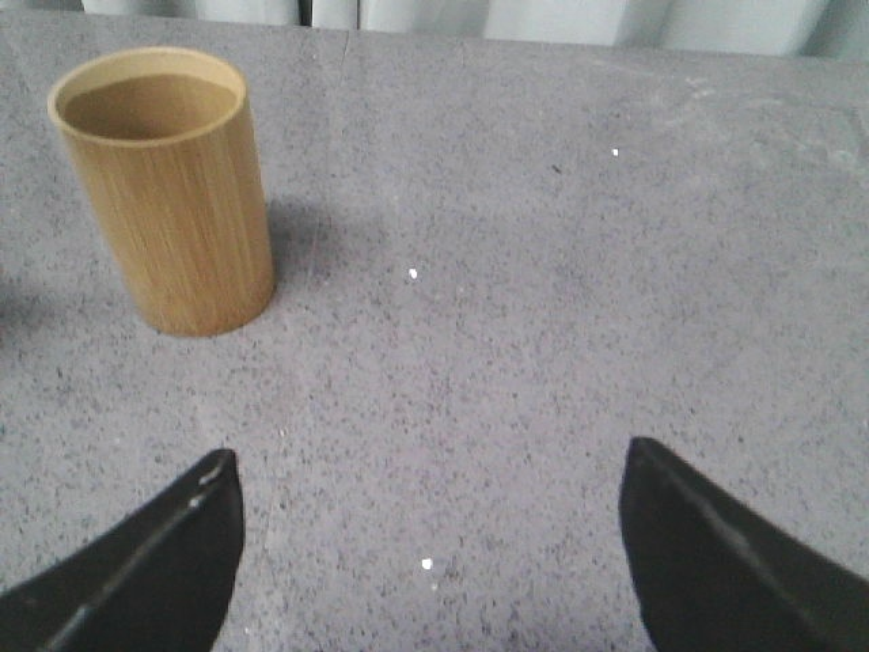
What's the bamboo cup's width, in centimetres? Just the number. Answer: 7.7
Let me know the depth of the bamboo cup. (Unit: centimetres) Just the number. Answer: 33.4
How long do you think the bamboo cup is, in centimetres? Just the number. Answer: 14.4
